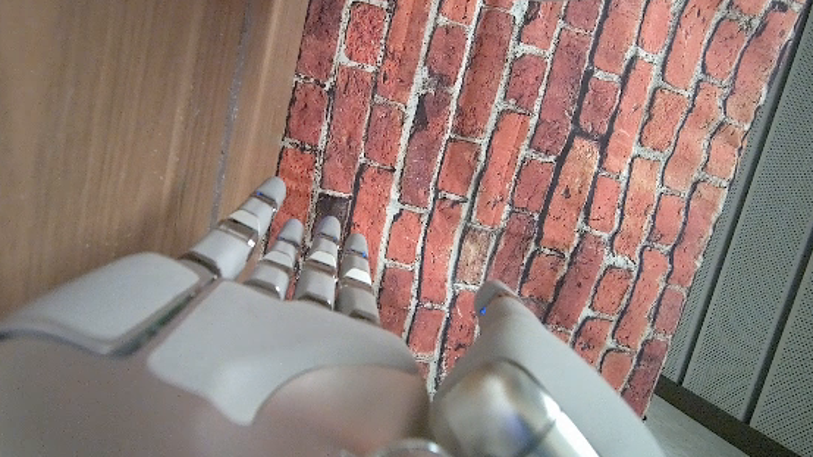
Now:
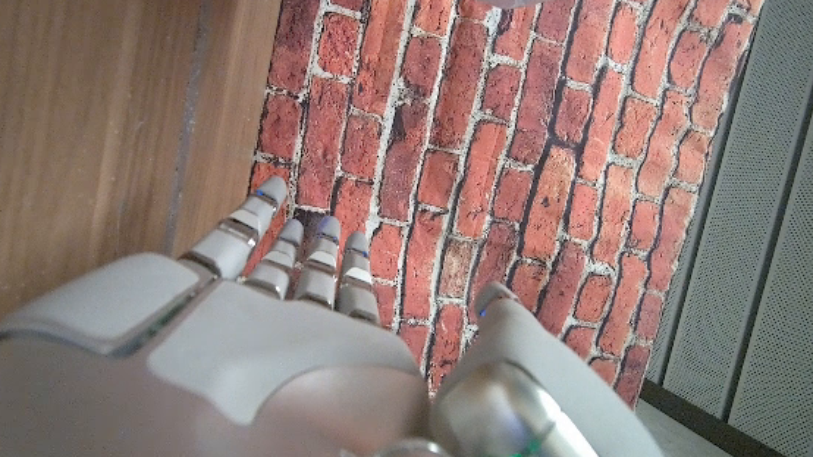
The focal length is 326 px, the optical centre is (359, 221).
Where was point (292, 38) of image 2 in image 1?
[321, 28]
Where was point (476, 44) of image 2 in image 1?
[502, 34]
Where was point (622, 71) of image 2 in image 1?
[654, 61]
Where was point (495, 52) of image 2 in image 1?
[521, 41]
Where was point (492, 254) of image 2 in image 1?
[510, 244]
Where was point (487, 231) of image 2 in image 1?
[506, 220]
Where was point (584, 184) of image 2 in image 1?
[607, 176]
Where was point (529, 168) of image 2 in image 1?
[550, 159]
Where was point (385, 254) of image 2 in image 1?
[404, 240]
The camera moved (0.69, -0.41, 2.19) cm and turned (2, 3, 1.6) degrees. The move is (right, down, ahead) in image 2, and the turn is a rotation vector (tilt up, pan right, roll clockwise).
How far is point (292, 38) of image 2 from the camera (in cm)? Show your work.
Match in image 1: (321, 28)
Lens distortion: small, but non-square pixels can throw off triangulation
Estimated depth ≈ 49.8 cm
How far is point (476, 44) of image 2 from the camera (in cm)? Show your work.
Match in image 1: (502, 34)
Lens distortion: small, but non-square pixels can throw off triangulation
Estimated depth ≈ 53.8 cm
